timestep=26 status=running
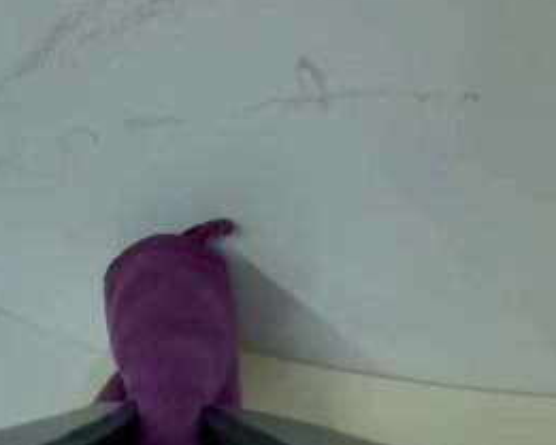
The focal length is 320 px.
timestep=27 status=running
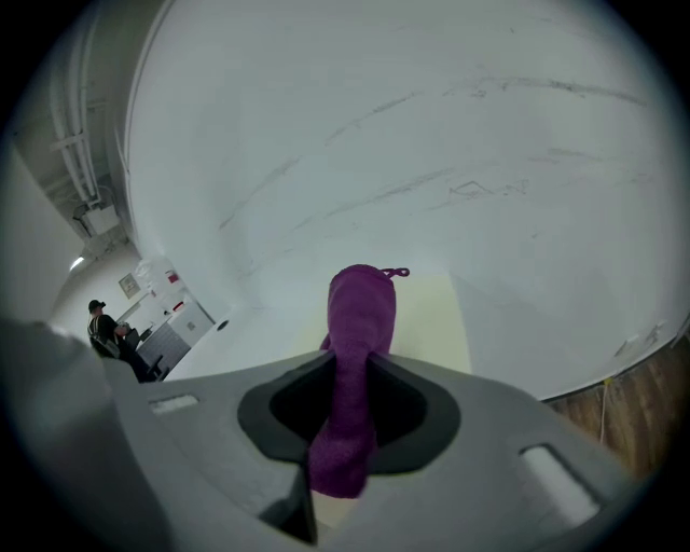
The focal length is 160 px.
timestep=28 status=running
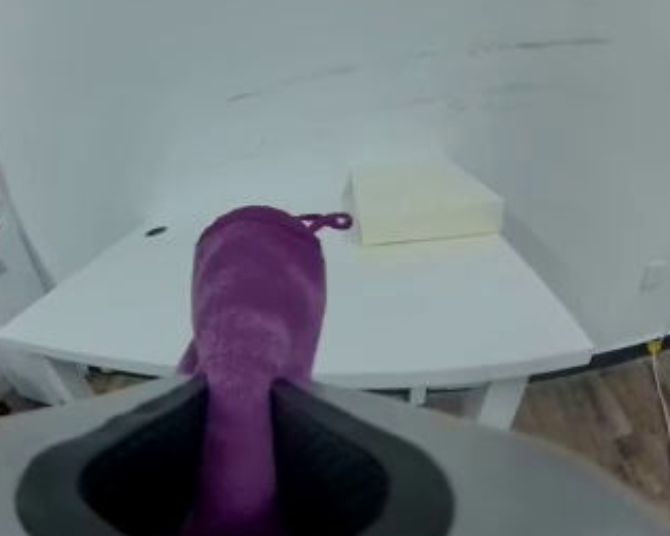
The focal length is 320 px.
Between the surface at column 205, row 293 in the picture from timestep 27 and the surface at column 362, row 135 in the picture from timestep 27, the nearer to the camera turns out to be the surface at column 362, row 135 in the picture from timestep 27.
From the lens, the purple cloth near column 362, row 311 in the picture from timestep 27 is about 0.107 m away.
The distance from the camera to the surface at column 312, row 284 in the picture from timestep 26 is 0.120 m.
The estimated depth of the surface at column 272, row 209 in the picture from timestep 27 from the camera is 0.307 m.
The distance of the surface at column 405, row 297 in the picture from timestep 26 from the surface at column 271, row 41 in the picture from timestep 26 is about 0.089 m.
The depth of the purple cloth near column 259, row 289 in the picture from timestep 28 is 0.109 m.
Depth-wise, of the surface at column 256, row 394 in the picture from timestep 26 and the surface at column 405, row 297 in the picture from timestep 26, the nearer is the surface at column 405, row 297 in the picture from timestep 26.
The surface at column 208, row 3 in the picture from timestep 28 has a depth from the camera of 0.614 m.
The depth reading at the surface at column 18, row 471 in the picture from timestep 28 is 0.034 m.
